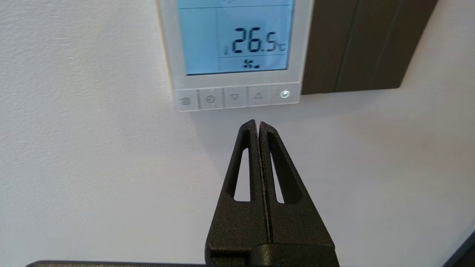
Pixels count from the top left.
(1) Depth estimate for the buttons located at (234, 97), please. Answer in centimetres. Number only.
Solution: 15.5
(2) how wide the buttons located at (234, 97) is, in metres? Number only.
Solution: 0.014
